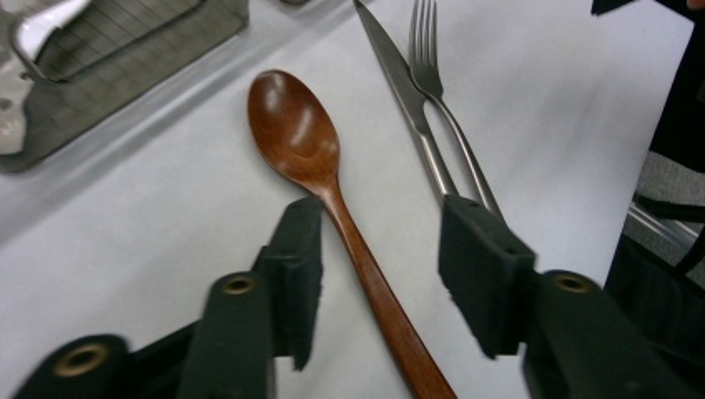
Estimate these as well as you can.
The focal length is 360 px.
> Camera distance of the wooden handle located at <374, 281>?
16.0 centimeters
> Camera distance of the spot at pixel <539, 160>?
22.6 centimeters
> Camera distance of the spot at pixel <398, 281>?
17.2 centimeters
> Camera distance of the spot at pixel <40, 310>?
13.6 centimeters
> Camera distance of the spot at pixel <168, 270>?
15.2 centimeters
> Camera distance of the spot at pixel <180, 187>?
16.9 centimeters
